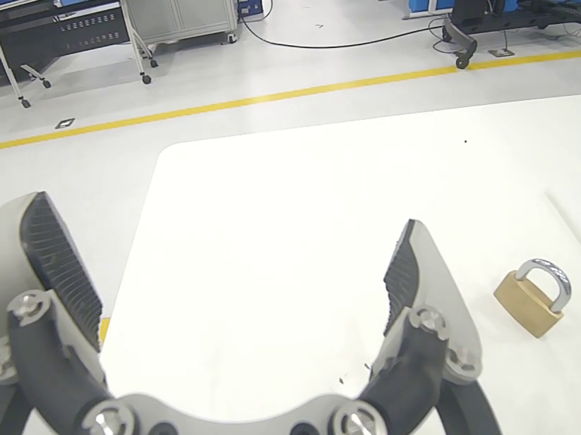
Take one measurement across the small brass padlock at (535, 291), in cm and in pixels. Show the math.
Actual size: about 4.5 cm
Edges: (515, 271), (561, 317)
Size in pixels = sqrt((561 - 515)^2 + (317 - 271)^2) = 65 px
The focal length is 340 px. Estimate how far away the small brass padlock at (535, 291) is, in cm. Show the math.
Distance = focal length * actual size / size in pixels = 340 * 4.5 / 65 = 23.5 cm
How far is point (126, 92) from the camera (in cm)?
240.1
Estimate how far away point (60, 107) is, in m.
2.430
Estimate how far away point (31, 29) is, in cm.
232.6
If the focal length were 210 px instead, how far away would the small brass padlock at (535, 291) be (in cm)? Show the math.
Distance = focal length * actual size / size in pixels = 210 * 4.5 / 65 = 14.5 cm
